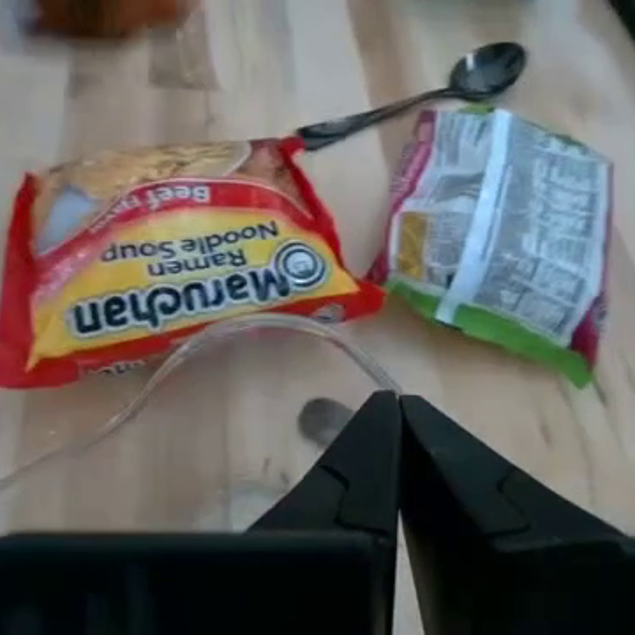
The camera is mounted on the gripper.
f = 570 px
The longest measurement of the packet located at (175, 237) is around 13.7 centimeters.
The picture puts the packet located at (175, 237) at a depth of 22.8 centimeters.
